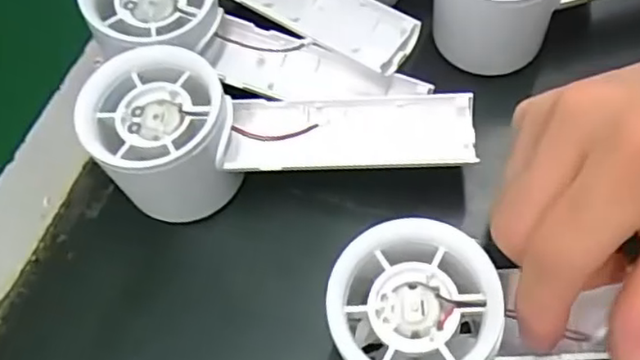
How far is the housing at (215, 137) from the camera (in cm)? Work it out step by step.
Edges: (76, 96), (477, 160)
Physical size ≈ 17.5 cm
Size in the image = √((477 − 76)² + (160 − 96)²) = 406 px
Focal length ≈ 640 px
Distance = focal length × physical size / size in the image = 640 × 17.5 / 406 = 27.6 cm
